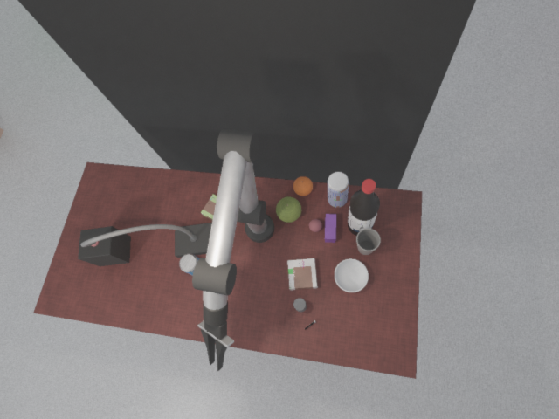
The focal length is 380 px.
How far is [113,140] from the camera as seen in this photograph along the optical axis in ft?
7.634

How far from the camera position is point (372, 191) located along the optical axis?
2.867 feet

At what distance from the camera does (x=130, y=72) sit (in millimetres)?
1276

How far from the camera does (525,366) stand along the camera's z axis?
162.6cm

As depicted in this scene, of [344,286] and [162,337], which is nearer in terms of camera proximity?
[344,286]

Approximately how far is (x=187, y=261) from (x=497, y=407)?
1.472 meters

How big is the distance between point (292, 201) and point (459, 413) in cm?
124.5

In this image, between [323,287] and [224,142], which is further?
[323,287]

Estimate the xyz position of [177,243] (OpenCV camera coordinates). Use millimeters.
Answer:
(-319, 106, 1177)

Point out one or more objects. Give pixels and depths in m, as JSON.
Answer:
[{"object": "box", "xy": [302, 274], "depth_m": 1.092}, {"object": "jar", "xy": [337, 189], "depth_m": 1.047}, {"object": "cup", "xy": [368, 241], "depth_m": 1.125}, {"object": "bottle", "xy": [363, 208], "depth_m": 0.943}]

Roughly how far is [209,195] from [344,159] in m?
0.659

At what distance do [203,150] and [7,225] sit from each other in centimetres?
138.6

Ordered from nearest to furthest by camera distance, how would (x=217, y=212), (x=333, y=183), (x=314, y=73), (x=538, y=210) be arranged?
1. (x=217, y=212)
2. (x=333, y=183)
3. (x=314, y=73)
4. (x=538, y=210)

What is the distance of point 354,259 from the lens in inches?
42.83

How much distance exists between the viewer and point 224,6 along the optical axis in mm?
953

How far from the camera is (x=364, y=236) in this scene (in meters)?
1.093

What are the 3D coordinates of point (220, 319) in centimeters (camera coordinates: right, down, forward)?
(-13.1, 24.6, 83.6)

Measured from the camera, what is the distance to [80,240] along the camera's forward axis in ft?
3.691
